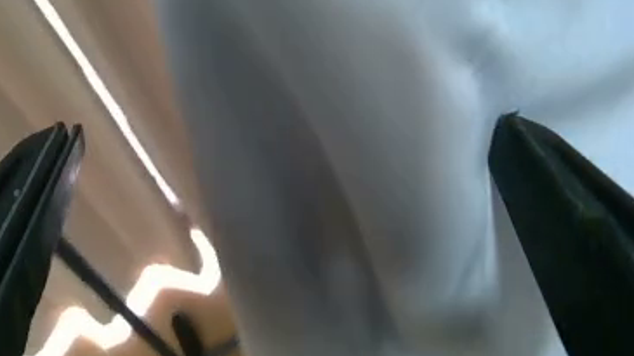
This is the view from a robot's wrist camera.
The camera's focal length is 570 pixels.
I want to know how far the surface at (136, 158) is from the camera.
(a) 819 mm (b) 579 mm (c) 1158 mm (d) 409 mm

a

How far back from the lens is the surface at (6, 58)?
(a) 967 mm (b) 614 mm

b

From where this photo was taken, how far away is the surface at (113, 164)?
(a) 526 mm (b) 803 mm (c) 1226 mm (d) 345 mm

b

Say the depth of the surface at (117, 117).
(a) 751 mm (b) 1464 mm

a

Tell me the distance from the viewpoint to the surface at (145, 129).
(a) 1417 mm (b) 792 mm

b

